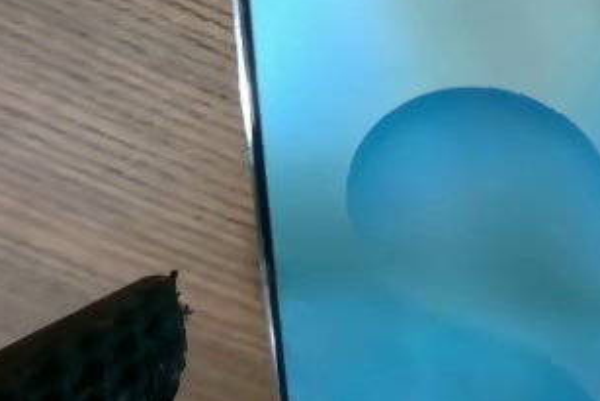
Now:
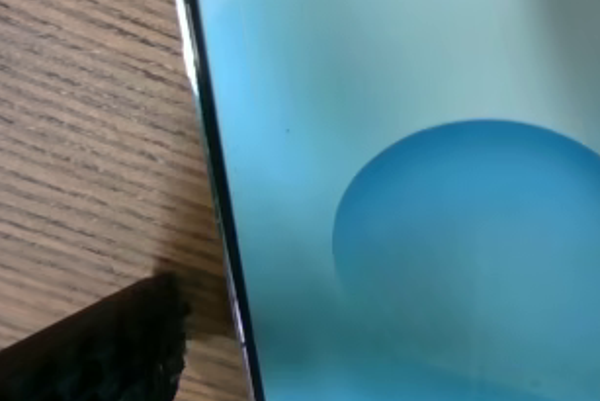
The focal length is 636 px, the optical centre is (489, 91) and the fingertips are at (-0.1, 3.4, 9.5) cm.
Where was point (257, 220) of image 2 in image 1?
[284, 164]
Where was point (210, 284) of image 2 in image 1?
[240, 231]
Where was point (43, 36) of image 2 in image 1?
[121, 9]
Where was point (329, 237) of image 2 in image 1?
[344, 179]
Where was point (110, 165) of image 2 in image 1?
[164, 121]
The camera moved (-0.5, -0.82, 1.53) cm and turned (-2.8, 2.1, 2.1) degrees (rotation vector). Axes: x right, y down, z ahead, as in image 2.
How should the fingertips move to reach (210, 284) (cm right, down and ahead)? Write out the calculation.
Match in image 1: (240, 231)
Lens distortion: small
Without the rotation = (240, 231) rotated by (2.8, -2.1, -2.1) degrees = (220, 210)
Disparity in y = 210 - 284 = -74 px
Pixels from centre = 210 - 91 = 119 px
Depth = (focal length * move down - pixels from centre * move ahead) / disparity = (636 * (-0.82) - 119 * 1.53) / (-74) = (-521.52 - 182.07) / (-74) = -703.59 / (-74) = 9.5 cm
Right of the camera = (x - centre x) * depth / focal length = (210 - 489) * 9.5 / 636 = -4.2 cm
Down from the camera = (y - centre y) * depth / focal length = (284 - 91) * 9.5 / 636 = 2.9 cm
Offset = (right, down, depth) - fingertips = (-4.2, 2.9, 9.5) - (-0.1, 3.4, 9.5) = (-4.1, -0.5, 0.0) cm
Is that point where the fingertips would close? maybe
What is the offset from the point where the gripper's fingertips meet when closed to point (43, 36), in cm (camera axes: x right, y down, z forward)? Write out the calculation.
Match in image 1: (121, 9)
Lens distortion: small
Without the rotation = (121, 9) rotated by (2.8, -2.1, -2.1) degrees = (83, -11)
Disparity in y = -11 - 36 = -47 px
Pixels from centre = -11 - 91 = -102 px
Depth = (focal length * move down - pixels from centre * move ahead) / disparity = (636 * (-0.82) - (-102) * 1.53) / (-47) = (-521.52 - (-156.06)) / (-47) = -365.46 / (-47) = 7.8 cm
Right of the camera = (x - centre x) * depth / focal length = (43 - 489) * 7.8 / 636 = -5.5 cm
Down from the camera = (y - centre y) * depth / focal length = (36 - 91) * 7.8 / 636 = -0.7 cm
Offset = (right, down, depth) - fingertips = (-5.5, -0.7, 7.8) - (-0.1, 3.4, 9.5) = (-5.4, -4.1, -1.7) cm
Is that point where the fingertips would close? no
